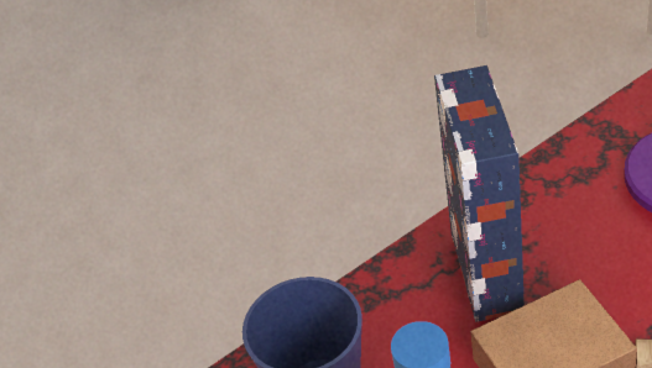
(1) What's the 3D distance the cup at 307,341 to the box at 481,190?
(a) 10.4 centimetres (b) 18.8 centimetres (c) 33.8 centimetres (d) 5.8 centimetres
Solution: (b) 18.8 centimetres
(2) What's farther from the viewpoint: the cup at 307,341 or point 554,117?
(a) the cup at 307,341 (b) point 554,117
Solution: (b) point 554,117
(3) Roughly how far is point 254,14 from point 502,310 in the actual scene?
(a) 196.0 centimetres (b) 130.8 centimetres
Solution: (a) 196.0 centimetres
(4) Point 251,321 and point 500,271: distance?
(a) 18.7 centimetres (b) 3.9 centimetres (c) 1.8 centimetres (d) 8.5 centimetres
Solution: (a) 18.7 centimetres
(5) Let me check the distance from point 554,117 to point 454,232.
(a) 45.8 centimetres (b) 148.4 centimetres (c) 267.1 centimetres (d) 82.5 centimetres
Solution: (b) 148.4 centimetres
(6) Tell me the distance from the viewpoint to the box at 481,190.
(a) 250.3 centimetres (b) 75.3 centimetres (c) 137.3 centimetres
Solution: (b) 75.3 centimetres
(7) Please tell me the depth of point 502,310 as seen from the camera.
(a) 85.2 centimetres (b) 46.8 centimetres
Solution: (a) 85.2 centimetres
